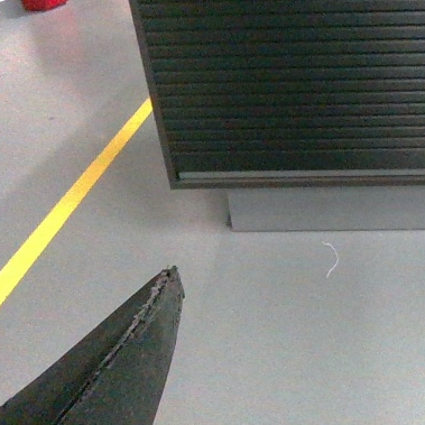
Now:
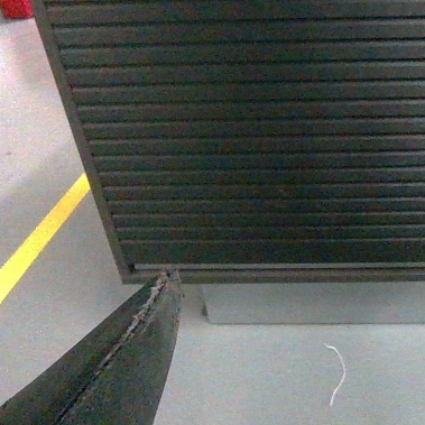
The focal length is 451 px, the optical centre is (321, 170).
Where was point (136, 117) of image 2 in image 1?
[192, 52]
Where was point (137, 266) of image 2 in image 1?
[181, 175]
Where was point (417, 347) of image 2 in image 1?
[400, 246]
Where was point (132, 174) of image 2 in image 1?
[187, 97]
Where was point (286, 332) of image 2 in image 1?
[297, 238]
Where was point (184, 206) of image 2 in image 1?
[224, 123]
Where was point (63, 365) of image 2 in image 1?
on the gripper
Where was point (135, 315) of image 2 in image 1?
on the gripper
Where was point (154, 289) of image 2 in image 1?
on the gripper
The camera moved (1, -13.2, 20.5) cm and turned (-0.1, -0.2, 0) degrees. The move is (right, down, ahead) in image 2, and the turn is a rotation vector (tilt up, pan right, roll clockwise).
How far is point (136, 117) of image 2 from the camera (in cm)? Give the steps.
In image 1: (192, 52)
Lens distortion: small
With the camera's turn undone = (192, 52) rotated by (0.1, 0.2, 0) degrees = (194, 51)
Disparity in y = 51 - 117 = -66 px
Pixels from centre = 51 - 170 = -119 px
Depth = (focal length * move down - pixels from centre * move ahead) / disparity = (451 * (-13.2) - (-119) * 20.5) / (-66) = (-5953.2 - (-2439.5)) / (-66) = -3513.7 / (-66) = 53.2 cm
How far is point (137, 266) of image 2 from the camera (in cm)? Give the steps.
In image 1: (181, 175)
Lens distortion: small
With the camera's turn undone = (181, 175) rotated by (0.1, 0.2, 0) degrees = (183, 174)
Disparity in y = 174 - 266 = -92 px
Pixels from centre = 174 - 170 = 4 px
Depth = (focal length * move down - pixels from centre * move ahead) / disparity = (451 * (-13.2) - 4 * 20.5) / (-92) = (-5953.2 - 82) / (-92) = -6035.2 / (-92) = 65.6 cm
